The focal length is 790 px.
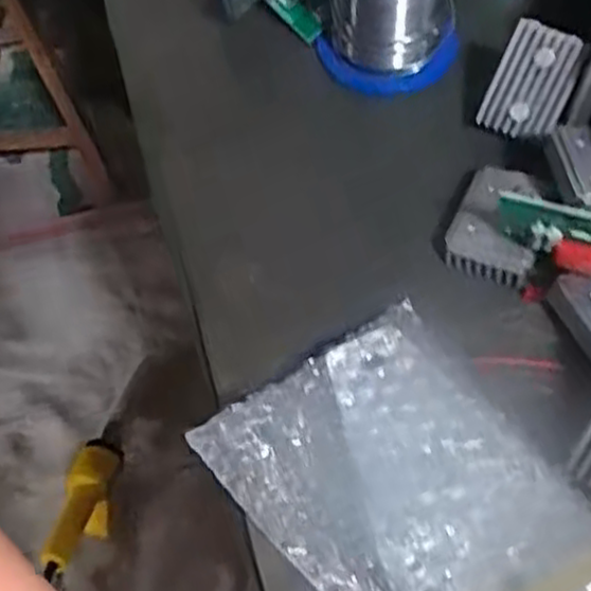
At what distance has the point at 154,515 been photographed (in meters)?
1.071

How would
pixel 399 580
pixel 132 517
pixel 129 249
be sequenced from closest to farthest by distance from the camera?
1. pixel 399 580
2. pixel 132 517
3. pixel 129 249

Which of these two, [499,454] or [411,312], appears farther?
[411,312]

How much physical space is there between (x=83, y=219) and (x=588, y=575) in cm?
121.5

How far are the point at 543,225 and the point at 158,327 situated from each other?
3.039 feet

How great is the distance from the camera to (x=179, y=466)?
1102mm

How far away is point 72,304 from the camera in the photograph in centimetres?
137.2

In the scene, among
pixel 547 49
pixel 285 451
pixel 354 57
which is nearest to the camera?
pixel 285 451

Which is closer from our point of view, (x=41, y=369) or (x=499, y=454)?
(x=499, y=454)

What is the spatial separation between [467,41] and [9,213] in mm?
1110

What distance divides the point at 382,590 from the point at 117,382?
3.157 ft

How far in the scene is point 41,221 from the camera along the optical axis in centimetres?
134.5

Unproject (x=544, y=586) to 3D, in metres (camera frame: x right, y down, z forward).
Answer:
(0.071, 0.082, 0.231)

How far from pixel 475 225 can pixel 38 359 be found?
970 mm

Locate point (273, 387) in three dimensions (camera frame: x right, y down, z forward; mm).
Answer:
(-8, 32, 281)

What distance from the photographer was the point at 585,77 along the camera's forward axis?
1.060ft

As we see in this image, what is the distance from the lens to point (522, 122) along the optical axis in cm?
33.9

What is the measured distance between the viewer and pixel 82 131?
1354 mm

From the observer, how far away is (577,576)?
231 mm

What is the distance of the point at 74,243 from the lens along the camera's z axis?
53.12 inches

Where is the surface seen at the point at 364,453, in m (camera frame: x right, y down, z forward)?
(0.022, 0.051, 0.260)

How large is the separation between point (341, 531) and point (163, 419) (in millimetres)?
924

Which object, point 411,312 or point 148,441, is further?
point 148,441
